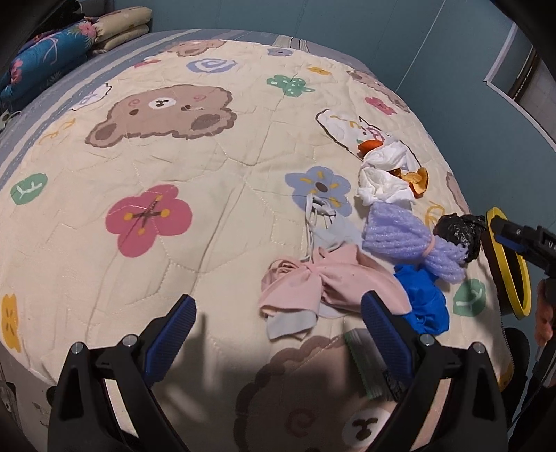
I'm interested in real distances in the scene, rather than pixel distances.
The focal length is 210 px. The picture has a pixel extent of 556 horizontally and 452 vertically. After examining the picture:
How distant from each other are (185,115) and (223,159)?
0.115m

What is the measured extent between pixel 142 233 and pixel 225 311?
0.296ft

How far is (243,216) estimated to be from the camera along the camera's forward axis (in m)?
0.183

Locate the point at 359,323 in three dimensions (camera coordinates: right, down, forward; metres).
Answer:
(0.065, 0.069, 0.152)

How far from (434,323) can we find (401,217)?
10.2 centimetres

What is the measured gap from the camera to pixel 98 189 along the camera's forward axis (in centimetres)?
15.9

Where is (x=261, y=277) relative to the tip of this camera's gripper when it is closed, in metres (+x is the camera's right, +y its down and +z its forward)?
(-0.013, -0.004, 0.027)

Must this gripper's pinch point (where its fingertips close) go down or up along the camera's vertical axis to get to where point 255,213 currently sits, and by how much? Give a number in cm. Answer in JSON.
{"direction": "up", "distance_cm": 5.5}

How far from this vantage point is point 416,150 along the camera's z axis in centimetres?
33.0

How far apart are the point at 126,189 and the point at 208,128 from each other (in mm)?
130

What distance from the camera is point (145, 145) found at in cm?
20.4

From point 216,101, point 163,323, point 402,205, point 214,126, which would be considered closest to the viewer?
point 163,323

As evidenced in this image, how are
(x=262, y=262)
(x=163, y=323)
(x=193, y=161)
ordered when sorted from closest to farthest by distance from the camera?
(x=163, y=323) < (x=262, y=262) < (x=193, y=161)

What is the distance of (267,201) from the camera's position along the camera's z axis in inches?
7.83

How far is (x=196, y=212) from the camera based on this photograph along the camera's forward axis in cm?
17.2

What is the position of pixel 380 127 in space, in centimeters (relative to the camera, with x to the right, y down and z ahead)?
(20.0, -21.4, 34.2)

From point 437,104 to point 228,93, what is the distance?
1.229 metres

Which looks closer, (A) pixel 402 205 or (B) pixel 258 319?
(B) pixel 258 319

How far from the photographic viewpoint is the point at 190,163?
203mm

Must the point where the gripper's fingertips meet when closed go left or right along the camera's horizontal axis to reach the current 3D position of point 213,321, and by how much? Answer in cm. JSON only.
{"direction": "left", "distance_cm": 4.4}

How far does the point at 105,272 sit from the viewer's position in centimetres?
12.1

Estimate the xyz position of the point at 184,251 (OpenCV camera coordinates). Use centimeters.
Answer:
(-7.1, 1.1, 15.0)

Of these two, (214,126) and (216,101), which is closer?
(214,126)

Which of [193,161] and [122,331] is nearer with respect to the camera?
[122,331]

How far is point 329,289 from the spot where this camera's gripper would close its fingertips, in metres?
0.038

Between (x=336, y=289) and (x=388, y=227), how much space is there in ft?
0.276

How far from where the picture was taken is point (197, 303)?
13.6cm
